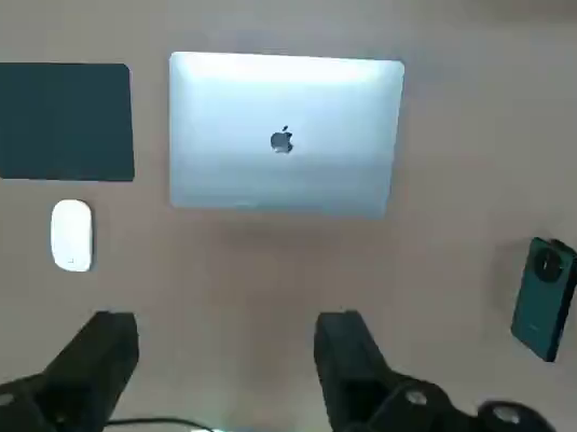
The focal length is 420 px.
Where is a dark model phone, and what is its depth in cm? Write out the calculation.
Position in the image: (545, 298)
Edge pixels: (532, 350), (559, 240)
Span in the image = √((559 - 532)² + (350 - 240)²) = 113 px
Real span ≈ 16.0 cm
Depth = focal length · real span / span in the image = 420 · 16.0 / 113 = 59.5 cm
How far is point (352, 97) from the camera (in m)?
0.546
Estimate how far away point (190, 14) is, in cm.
54.1
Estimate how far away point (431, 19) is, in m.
0.529
